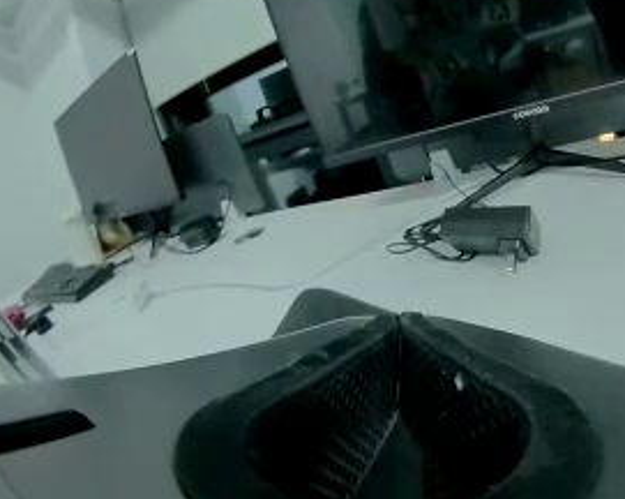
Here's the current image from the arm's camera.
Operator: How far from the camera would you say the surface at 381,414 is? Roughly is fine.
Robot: The depth of the surface at 381,414 is 11cm.
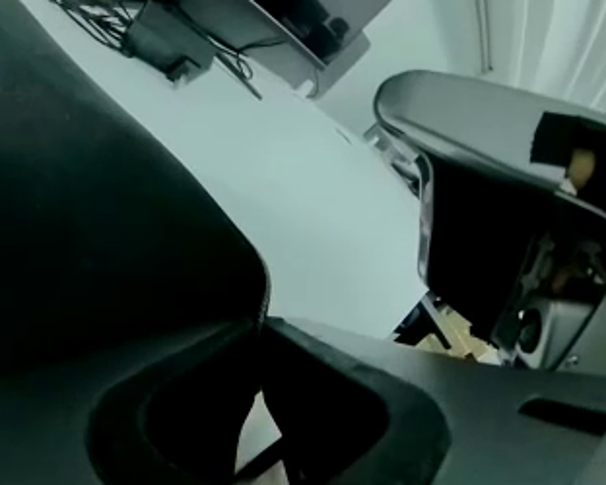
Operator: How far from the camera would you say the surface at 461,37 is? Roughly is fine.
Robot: The depth of the surface at 461,37 is 136cm.
